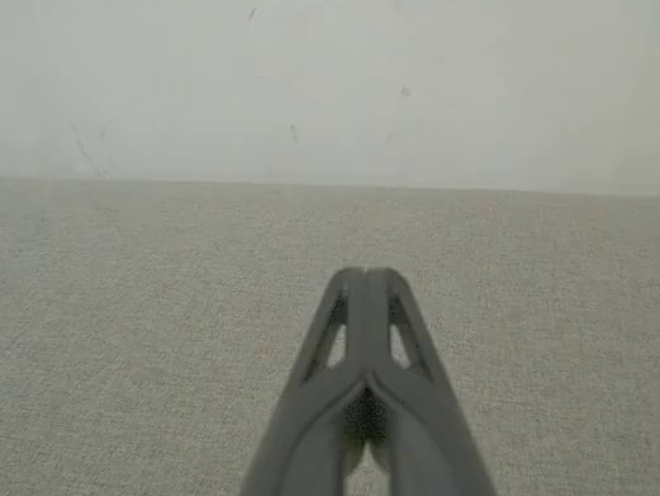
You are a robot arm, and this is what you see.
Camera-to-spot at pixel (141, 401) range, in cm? 32.3 centimeters
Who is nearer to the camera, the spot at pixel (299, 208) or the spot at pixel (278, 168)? the spot at pixel (299, 208)
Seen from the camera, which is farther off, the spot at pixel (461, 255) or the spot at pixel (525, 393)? the spot at pixel (461, 255)
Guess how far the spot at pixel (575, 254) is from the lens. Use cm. 39.4 centimeters
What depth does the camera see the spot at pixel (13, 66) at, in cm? 73.9 centimeters
